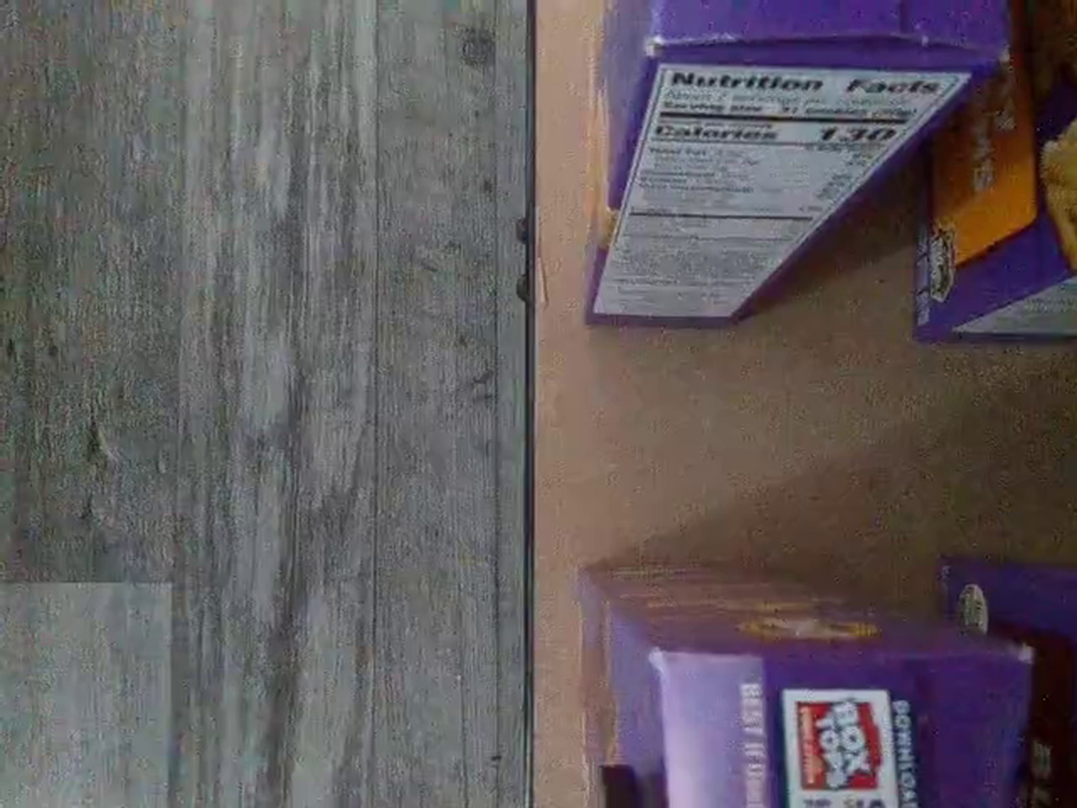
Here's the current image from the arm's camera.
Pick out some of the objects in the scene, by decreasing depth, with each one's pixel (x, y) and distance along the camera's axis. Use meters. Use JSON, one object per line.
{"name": "purple cracker box", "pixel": [997, 258], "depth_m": 0.267}
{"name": "purple cracker box", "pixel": [1035, 608], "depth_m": 0.257}
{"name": "purple cracker box", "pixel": [737, 130], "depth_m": 0.155}

